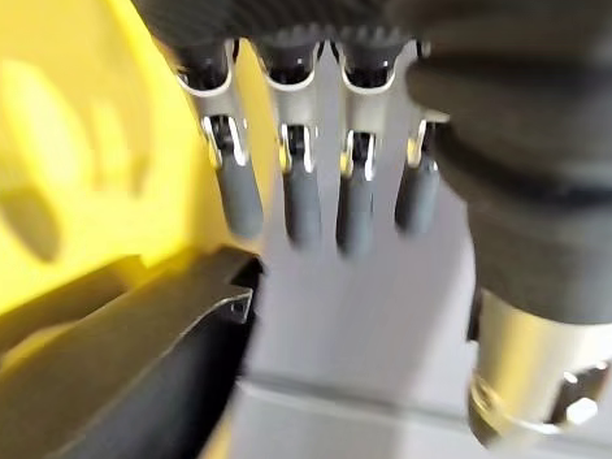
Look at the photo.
Work out how far point (528, 273) is from point (554, 268). (in m)
0.005
camera to point (554, 268) distance pls
(in m)
0.057
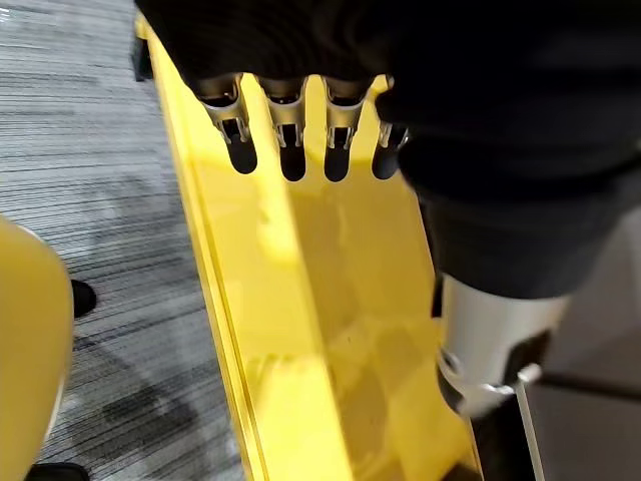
Work out how far point (215, 407) is from point (550, 304). (in m)
0.642
camera to point (133, 110) distance pls
(in m)
0.576
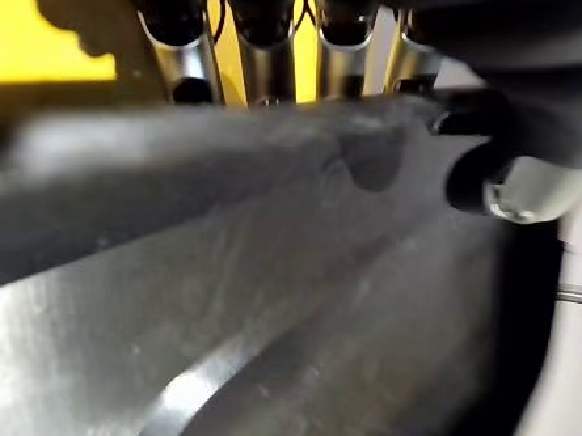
Work out how far point (281, 313) is from point (447, 231). (in m)
0.073
camera to point (66, 242) distance pls
(in m)
0.074
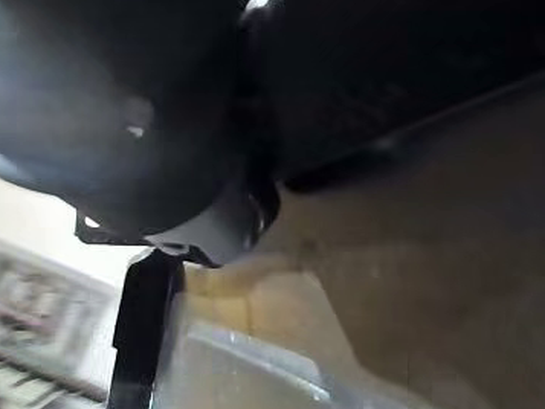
Work out how far point (373, 203) is from point (493, 119). (in m)
0.026
camera to point (391, 220) distance pls
(in m)
0.079
